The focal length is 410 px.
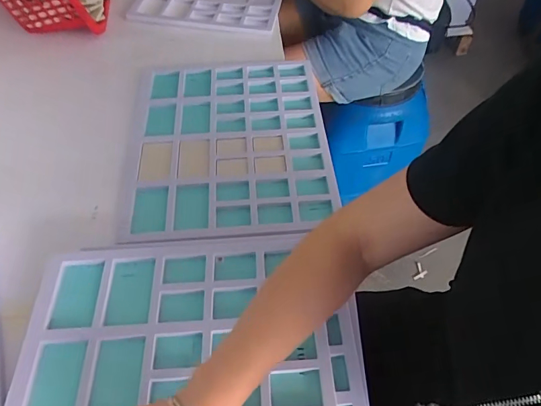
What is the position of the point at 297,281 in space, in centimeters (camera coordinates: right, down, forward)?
(2.6, 7.5, 39.5)

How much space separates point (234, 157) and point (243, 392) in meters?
0.421

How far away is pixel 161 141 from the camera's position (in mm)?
730

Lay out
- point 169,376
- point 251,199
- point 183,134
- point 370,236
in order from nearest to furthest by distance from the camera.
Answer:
point 370,236 → point 169,376 → point 251,199 → point 183,134

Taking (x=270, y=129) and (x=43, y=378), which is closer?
(x=43, y=378)

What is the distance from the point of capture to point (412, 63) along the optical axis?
103.1cm

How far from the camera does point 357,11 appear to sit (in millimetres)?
867

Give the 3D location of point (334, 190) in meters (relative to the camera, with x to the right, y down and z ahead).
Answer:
(0.103, -0.020, 0.664)

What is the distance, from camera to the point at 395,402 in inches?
18.55

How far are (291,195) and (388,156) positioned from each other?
2.267 feet

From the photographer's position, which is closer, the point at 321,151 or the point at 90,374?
the point at 90,374

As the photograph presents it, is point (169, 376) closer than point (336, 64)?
Yes

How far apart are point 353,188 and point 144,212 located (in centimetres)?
81.1

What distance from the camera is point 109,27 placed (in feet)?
3.090

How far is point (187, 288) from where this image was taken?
1.700ft

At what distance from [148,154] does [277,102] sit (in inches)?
10.25

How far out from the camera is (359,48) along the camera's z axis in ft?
3.207

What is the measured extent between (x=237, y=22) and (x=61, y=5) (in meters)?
0.364

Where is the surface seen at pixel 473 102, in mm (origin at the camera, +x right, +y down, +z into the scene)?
(1074, -531, 2161)

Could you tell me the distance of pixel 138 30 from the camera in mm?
947

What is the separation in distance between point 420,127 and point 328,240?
962 mm

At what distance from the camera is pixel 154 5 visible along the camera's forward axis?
998 mm

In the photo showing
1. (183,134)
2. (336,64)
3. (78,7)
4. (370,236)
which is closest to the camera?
(370,236)
